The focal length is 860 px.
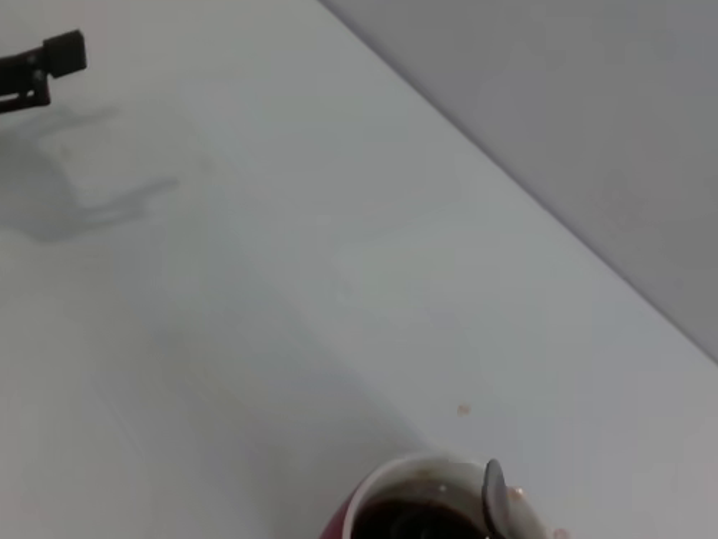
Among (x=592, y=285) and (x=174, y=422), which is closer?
(x=174, y=422)

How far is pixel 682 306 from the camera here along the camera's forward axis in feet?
1.649

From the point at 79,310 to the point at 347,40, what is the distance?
298 millimetres

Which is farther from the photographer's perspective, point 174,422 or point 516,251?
point 516,251

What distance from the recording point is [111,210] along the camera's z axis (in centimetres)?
49.4

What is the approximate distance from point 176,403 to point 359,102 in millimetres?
263

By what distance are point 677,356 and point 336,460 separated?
215 mm

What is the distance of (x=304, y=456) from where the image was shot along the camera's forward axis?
41.9 centimetres

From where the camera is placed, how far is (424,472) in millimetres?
339

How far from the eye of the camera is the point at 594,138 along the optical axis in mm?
496

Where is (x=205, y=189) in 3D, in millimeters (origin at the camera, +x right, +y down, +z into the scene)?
(-91, -47, 517)

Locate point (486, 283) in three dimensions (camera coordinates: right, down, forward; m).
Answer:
(0.075, 0.008, 0.511)

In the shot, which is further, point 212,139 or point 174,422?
point 212,139

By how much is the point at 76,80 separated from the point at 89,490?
281 millimetres

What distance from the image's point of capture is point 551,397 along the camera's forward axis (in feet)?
1.534

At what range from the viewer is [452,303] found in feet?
1.629

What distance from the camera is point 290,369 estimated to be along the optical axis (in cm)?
44.9

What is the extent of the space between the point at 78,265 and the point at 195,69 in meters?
0.183

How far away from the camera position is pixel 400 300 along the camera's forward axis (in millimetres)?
491

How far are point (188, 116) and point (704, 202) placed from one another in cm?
31.2

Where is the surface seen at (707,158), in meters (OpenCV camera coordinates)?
(0.176, -0.056, 0.441)
